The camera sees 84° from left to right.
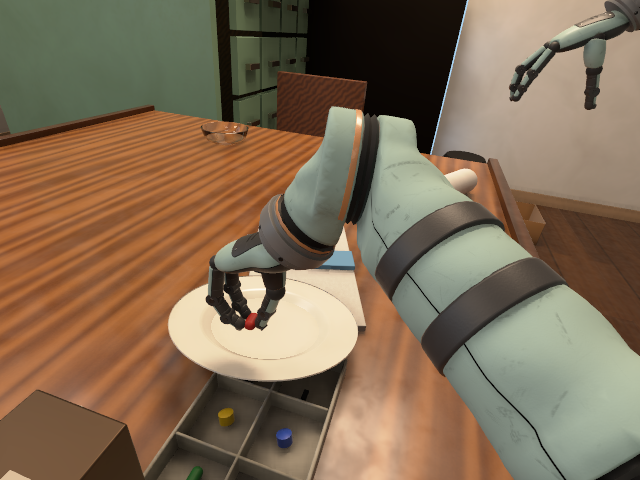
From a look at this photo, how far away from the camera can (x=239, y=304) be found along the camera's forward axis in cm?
36.7

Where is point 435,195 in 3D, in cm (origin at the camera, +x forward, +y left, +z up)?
(17.8, -5.7, 2.2)

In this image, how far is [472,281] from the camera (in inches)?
5.84

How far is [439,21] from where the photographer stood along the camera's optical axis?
7.912 feet

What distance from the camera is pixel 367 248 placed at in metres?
0.198

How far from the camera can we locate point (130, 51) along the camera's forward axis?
1882 mm

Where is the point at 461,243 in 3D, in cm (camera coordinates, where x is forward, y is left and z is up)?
(16.0, -6.3, -0.2)

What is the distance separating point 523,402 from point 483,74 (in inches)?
131.90

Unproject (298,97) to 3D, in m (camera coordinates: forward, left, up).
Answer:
(2.093, 0.126, 0.834)

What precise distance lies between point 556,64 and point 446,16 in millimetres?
1033

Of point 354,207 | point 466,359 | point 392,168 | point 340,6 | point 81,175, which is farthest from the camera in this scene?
point 340,6

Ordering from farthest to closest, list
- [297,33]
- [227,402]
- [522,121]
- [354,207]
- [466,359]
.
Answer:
[522,121]
[297,33]
[227,402]
[354,207]
[466,359]

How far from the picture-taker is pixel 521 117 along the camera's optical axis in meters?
2.961

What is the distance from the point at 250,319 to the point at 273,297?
48 mm

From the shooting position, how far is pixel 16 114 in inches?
91.63

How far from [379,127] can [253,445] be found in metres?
0.328

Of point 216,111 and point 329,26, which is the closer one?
point 216,111

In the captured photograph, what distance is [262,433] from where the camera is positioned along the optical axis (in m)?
0.373

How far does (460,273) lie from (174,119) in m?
1.578

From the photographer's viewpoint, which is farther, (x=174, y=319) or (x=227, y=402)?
(x=174, y=319)

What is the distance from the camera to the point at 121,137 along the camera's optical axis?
1219mm

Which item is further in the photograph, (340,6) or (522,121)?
(522,121)

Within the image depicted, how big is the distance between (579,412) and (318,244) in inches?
6.98
